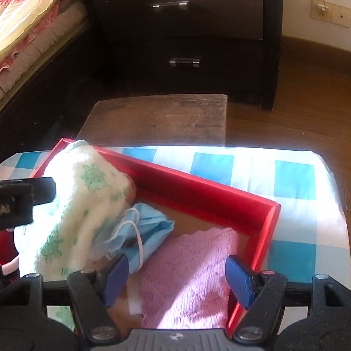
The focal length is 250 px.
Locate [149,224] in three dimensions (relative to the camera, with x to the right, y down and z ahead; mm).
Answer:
(-25, 46, 235)

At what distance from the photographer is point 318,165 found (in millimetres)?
291

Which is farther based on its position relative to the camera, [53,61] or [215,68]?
[215,68]

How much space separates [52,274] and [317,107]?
0.848 metres

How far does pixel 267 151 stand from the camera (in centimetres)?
31.9

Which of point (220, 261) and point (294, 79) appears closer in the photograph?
point (220, 261)

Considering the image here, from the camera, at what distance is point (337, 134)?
644 millimetres

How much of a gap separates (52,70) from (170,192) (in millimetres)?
521

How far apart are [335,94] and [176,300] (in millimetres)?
911

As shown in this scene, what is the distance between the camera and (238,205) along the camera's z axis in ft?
0.738

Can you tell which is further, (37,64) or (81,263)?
(37,64)

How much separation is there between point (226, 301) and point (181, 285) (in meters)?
0.040

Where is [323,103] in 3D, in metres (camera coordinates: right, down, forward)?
(0.504, -0.263, 0.729)

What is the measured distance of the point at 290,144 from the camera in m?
0.647

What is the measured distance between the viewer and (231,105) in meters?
0.764

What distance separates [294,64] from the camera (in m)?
0.875

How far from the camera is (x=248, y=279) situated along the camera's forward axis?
0.307 feet
